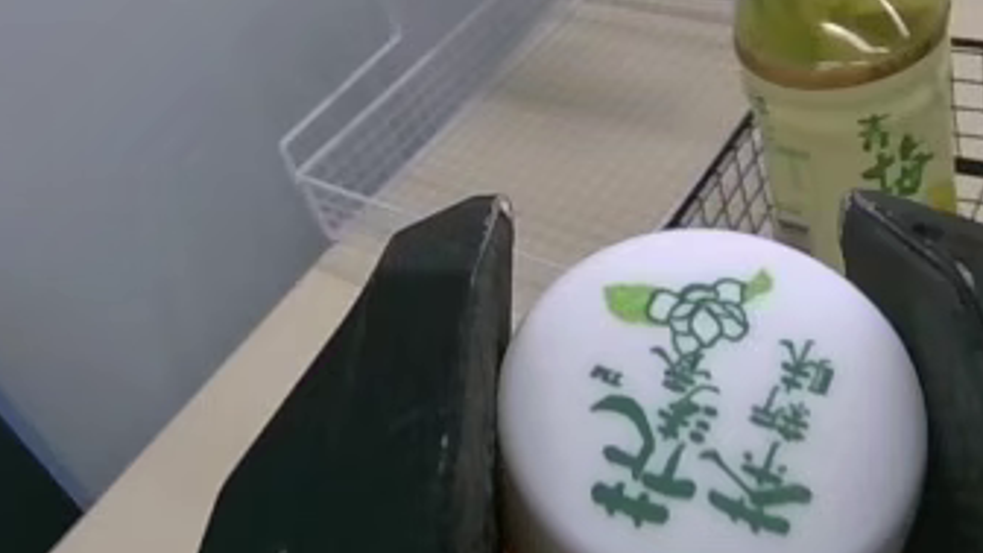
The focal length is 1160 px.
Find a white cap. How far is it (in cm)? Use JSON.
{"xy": [709, 408], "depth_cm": 7.6}
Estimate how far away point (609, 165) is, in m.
0.697
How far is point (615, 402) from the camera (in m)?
0.077
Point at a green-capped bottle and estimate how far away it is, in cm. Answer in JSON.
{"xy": [841, 30], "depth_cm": 30.8}
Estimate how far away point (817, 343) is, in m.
0.079
